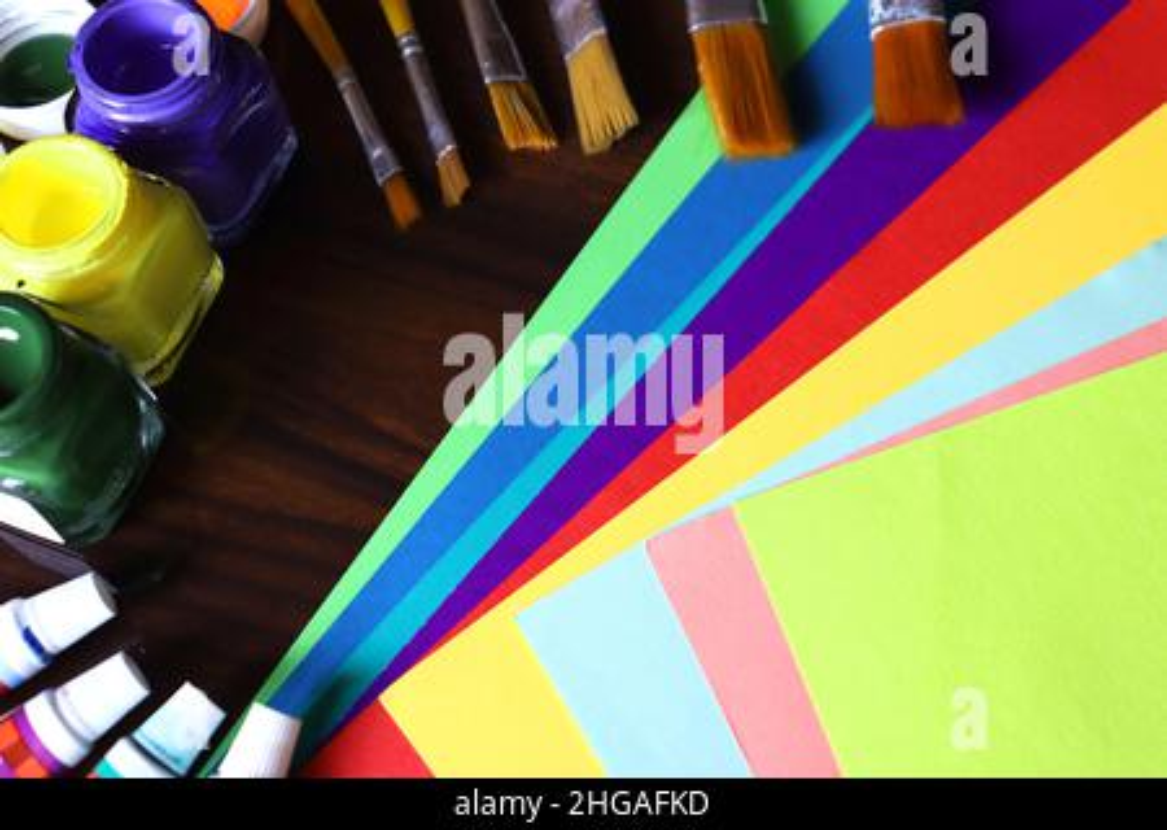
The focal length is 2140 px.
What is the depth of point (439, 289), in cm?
40.6
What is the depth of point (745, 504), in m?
0.392
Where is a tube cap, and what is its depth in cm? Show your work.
Position in the image: (68, 610)
Edge pixels: (32, 631), (112, 592)
Apparent size = √((112 − 32)² + (631 − 592)²) = 89 px
True size ≈ 1.6 cm
Depth = focal length × true size ÷ apparent size = 2140 × 1.6 ÷ 89 = 38.5 cm
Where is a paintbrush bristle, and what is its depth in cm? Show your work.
Position in the image: (742, 92)
Edge pixels: (722, 27), (766, 156)
Apparent size = √((766 − 722)² + (156 − 27)²) = 136 px
True size ≈ 2.6 cm
Depth = focal length × true size ÷ apparent size = 2140 × 2.6 ÷ 136 = 40.9 cm
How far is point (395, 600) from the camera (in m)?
0.388
